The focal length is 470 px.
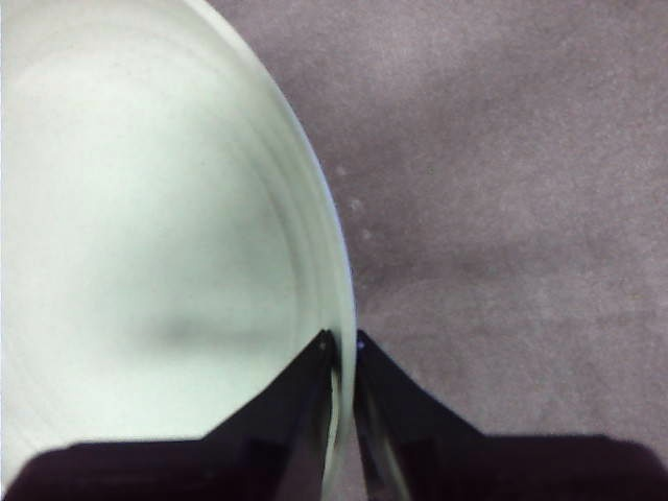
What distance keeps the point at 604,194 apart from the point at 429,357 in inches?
5.88

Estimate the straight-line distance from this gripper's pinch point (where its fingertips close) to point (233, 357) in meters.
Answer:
0.045

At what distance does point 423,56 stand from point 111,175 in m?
0.201

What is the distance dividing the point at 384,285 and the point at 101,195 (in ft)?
0.690

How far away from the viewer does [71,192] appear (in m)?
0.161

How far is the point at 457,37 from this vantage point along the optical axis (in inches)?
10.67

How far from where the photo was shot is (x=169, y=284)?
161 mm

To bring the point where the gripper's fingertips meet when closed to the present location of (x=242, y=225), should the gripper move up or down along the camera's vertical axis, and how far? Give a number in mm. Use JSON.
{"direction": "up", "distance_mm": 35}

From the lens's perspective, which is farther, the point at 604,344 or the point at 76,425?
the point at 604,344

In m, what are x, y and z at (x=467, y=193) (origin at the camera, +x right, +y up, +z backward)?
(0.075, 0.035, -0.285)

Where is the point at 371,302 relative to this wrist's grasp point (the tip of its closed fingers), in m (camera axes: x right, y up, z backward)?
(0.021, -0.010, -0.211)

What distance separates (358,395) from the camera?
0.346 feet

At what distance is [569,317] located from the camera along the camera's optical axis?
10.43 inches

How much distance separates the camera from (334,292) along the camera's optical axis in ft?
0.445

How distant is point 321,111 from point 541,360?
21.8cm

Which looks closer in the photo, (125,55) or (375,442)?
(375,442)

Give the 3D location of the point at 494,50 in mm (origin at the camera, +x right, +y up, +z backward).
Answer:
(84, 110, -261)

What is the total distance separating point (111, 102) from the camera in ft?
0.491

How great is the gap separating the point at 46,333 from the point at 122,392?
0.124 feet

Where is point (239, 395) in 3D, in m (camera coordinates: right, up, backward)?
(-0.034, -0.048, -0.158)

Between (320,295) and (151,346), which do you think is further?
(151,346)

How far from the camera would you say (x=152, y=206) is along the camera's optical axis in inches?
6.15

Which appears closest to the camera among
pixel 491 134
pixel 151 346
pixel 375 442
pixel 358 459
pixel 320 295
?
pixel 375 442

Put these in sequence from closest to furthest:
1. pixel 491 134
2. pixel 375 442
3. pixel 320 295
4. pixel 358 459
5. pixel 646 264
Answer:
pixel 375 442
pixel 320 295
pixel 646 264
pixel 491 134
pixel 358 459

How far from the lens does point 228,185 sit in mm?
150

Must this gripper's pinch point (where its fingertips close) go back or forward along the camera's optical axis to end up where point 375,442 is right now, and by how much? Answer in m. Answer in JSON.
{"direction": "back", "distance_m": 0.043}

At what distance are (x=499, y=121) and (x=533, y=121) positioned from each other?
1.8 cm
